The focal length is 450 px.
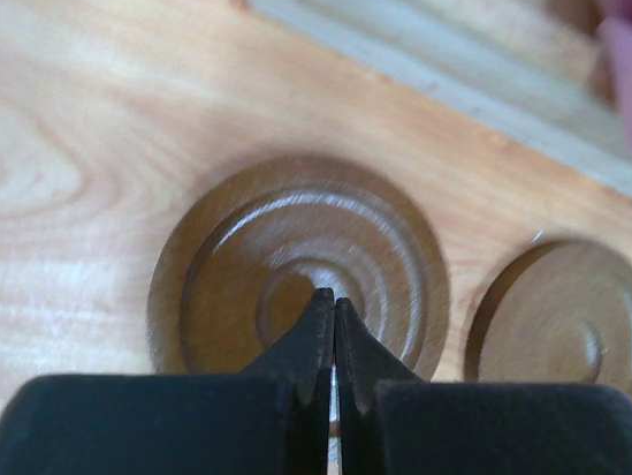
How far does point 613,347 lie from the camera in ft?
0.672

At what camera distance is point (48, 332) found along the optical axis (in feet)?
0.463

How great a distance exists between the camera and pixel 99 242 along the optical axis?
5.69 inches

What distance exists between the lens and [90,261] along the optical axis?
144mm

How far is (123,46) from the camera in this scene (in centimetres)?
14.5

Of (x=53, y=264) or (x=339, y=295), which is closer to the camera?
(x=53, y=264)

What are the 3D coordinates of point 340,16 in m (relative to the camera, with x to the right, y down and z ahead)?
(0.008, -0.069, 0.142)

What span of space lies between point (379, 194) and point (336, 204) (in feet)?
0.053

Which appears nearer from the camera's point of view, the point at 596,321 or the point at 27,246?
the point at 27,246

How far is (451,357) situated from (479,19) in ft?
0.424

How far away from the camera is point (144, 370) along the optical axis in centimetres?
15.0

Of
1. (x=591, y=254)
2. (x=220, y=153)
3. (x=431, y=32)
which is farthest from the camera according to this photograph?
(x=591, y=254)

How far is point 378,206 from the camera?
161 millimetres

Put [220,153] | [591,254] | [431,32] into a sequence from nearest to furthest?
[431,32], [220,153], [591,254]

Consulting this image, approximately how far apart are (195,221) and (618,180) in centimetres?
18.8

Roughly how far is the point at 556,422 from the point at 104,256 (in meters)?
0.142

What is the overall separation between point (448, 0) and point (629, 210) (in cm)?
16.3

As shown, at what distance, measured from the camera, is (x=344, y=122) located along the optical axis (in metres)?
0.168

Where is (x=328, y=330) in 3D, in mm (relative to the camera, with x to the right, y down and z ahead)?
(3, 22, 108)

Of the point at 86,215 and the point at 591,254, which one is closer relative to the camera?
the point at 86,215

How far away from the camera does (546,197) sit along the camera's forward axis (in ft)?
0.656

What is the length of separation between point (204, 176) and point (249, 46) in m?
0.047

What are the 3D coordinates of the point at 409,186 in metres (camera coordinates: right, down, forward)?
(0.037, -0.020, 0.178)
